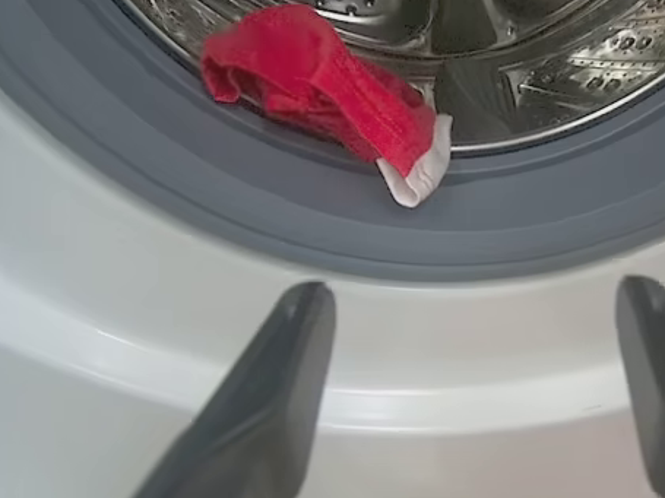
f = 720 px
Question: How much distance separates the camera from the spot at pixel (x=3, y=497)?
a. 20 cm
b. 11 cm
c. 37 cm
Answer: c

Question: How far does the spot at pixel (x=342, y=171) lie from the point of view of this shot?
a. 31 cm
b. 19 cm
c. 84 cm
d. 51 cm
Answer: a

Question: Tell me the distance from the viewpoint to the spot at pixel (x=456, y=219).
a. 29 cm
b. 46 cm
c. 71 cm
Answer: a

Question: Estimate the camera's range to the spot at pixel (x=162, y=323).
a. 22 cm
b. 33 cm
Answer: b

